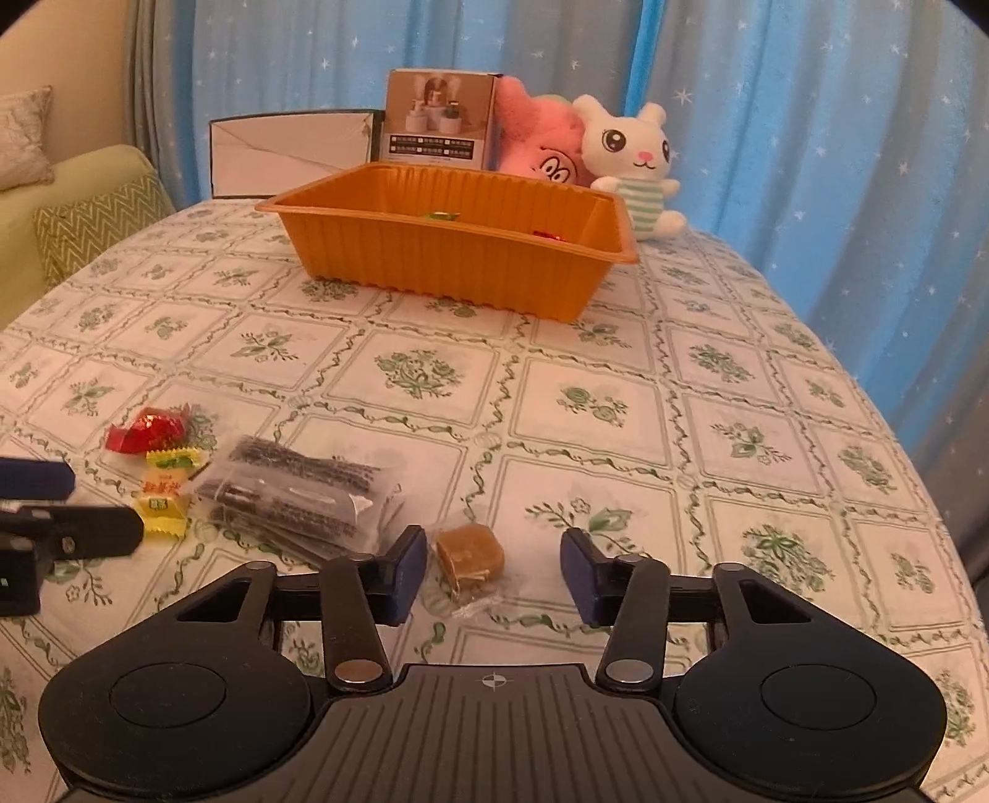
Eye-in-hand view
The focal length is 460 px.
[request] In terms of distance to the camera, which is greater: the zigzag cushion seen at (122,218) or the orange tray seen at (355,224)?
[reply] The zigzag cushion.
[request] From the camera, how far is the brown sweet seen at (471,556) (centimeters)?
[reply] 15.9 cm.
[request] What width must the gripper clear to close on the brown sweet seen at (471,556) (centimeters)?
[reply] Something like 2.2 cm.
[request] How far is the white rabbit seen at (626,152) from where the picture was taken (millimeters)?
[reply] I'd say 450 mm.
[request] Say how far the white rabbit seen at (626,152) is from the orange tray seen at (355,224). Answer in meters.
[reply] approx 0.347 m
